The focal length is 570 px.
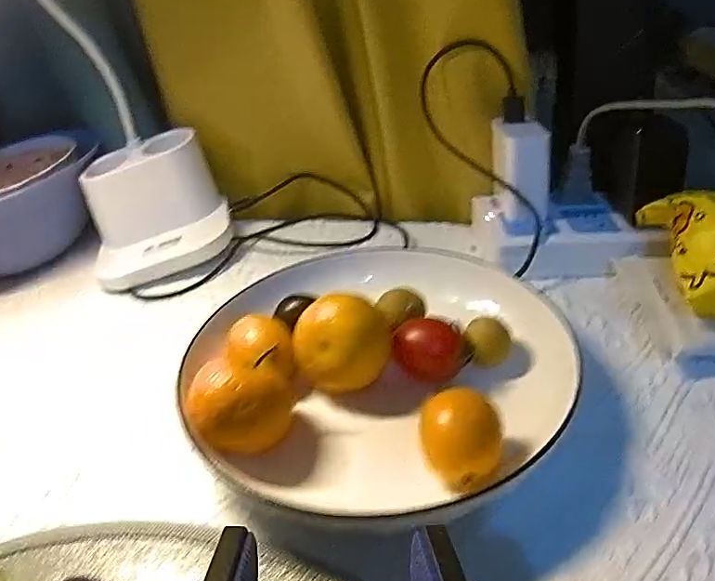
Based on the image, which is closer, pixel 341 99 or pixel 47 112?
pixel 341 99

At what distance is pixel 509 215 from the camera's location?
35.0cm

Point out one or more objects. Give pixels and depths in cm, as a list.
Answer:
- white plate (555,342): 24.9 cm
- red tomato (427,347): 25.0 cm

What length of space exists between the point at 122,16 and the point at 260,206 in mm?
189

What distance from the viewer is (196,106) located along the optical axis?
40.0 cm

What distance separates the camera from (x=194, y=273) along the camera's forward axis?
380 millimetres

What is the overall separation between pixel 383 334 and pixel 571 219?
0.173 m

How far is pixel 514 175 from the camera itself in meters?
0.333

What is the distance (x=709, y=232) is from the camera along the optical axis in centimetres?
26.2

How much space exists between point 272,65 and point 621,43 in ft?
0.801

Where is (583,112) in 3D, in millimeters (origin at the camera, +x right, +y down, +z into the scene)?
(165, -136, 388)

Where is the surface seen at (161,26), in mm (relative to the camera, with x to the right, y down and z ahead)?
(-134, -193, 361)

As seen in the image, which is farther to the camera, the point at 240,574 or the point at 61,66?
the point at 61,66

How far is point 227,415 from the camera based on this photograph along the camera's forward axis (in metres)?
0.213

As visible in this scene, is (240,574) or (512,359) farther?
(512,359)

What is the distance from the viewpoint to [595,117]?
32.8 centimetres

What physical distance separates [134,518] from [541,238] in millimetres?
268

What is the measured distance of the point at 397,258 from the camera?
318 millimetres
